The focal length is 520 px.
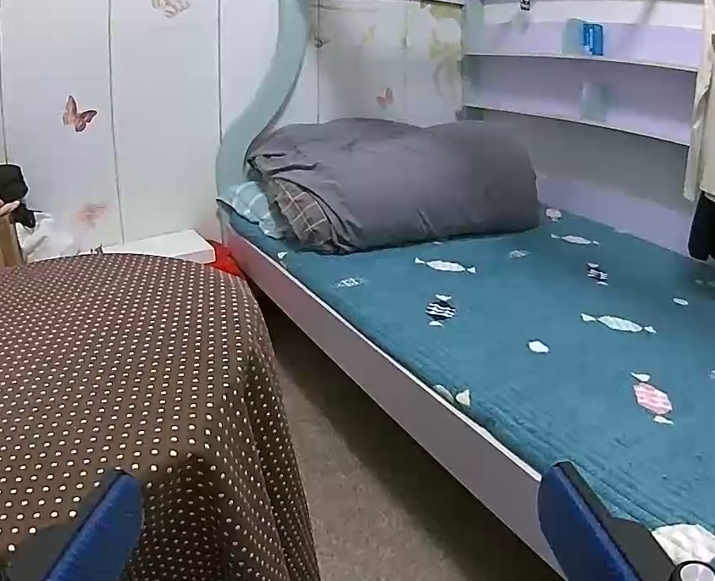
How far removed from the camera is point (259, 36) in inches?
69.92

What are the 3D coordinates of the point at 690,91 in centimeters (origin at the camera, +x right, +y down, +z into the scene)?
(107.2, -66.2, 135.4)

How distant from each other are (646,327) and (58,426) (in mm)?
1140

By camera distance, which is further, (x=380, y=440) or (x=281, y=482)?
(x=380, y=440)

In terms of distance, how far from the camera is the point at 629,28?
1509 mm

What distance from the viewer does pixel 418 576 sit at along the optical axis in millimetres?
955

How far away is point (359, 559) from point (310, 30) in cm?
181.0

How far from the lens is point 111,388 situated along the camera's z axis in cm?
36.8

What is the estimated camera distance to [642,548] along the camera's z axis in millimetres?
75

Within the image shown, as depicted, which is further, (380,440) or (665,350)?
(380,440)

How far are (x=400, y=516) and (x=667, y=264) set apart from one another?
1.116 m

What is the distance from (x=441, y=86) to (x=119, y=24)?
1.394m

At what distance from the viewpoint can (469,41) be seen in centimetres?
217.5

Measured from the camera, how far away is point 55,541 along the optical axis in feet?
0.249

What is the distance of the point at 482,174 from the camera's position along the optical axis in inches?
63.36

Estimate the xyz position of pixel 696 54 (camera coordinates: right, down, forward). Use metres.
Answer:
(1.096, -0.782, 1.306)

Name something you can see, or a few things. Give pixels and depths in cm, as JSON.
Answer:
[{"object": "grey duvet", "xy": [397, 182], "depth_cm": 150.8}, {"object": "bed", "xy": [592, 347], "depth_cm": 97.6}]

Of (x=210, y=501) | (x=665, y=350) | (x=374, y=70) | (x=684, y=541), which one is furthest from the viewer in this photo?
(x=374, y=70)
